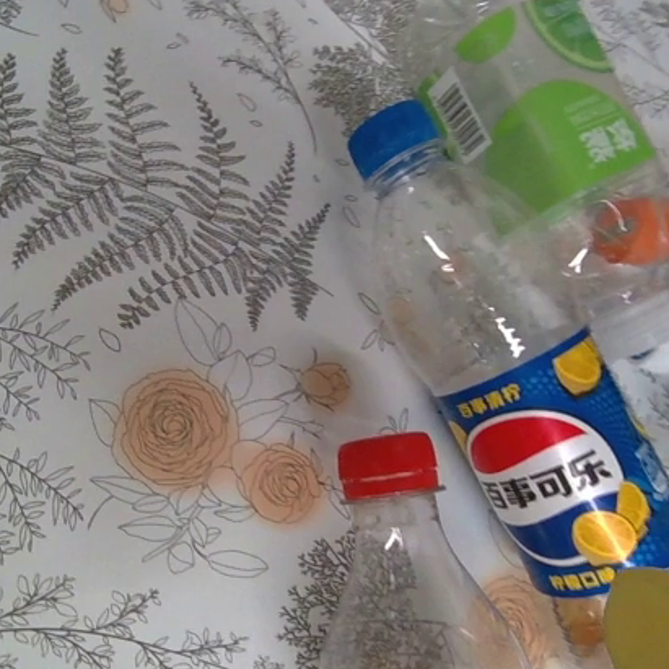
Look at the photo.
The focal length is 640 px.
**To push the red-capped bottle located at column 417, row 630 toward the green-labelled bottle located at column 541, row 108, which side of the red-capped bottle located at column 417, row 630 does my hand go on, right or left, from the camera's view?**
left

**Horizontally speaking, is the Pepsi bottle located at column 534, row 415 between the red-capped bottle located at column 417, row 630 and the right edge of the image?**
yes

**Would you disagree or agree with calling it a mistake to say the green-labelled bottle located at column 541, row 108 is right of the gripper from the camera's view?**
disagree

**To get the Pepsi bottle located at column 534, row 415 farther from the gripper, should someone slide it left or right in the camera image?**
right

